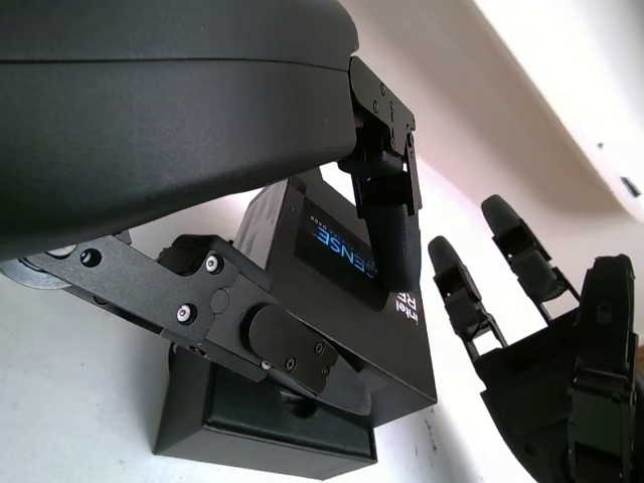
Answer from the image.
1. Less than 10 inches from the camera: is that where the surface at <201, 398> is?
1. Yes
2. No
1
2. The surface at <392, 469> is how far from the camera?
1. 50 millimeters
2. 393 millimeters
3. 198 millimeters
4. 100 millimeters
3
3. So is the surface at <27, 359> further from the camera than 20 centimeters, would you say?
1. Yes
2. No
2
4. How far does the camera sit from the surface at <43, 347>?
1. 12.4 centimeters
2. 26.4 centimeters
1
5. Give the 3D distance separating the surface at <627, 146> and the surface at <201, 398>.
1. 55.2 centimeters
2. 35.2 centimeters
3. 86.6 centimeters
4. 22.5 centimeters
3
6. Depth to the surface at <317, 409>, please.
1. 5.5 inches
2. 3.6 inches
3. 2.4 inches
1
